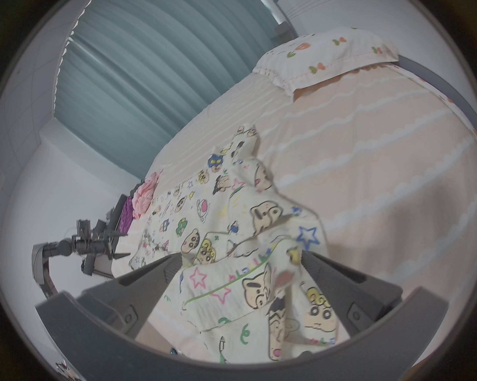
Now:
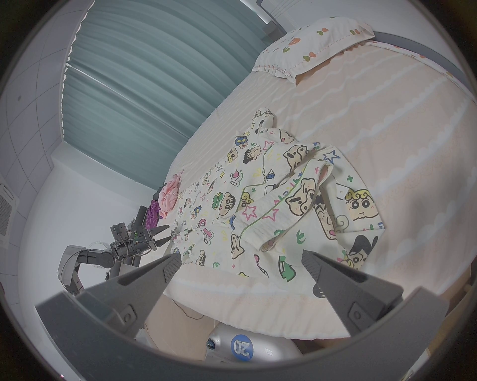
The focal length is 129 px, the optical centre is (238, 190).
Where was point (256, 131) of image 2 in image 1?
[232, 154]
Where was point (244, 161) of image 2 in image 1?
[214, 192]
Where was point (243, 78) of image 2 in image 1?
[242, 77]
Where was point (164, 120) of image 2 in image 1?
[154, 108]
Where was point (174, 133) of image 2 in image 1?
[163, 123]
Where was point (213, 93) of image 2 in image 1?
[208, 88]
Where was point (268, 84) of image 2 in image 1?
[264, 91]
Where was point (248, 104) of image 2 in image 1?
[237, 111]
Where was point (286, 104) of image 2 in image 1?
[275, 125]
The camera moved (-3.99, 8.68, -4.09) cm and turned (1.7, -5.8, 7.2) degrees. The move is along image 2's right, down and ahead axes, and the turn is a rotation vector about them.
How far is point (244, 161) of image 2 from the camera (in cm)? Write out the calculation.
Same point in image 1: (214, 192)
Lens distortion: small
Corrected for the turn = (214, 192) rotated by (-1.7, 5.8, -7.2) degrees = (228, 198)
Shift in y = 198 - 161 = 37 px
Pixels from centre = 198 - 190 = 8 px
Depth = (focal length · move down - pixels from centre · move ahead) / shift = (129 · 8.68 - 8 · (-4.09)) / 37 = (1119.72 - (-32.72)) / 37 = 1152.44 / 37 = 31.1 cm
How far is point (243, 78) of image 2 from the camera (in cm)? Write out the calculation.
Same point in image 1: (242, 77)
Lens distortion: too large to triangulate
Estimated depth ≈ 113.0 cm
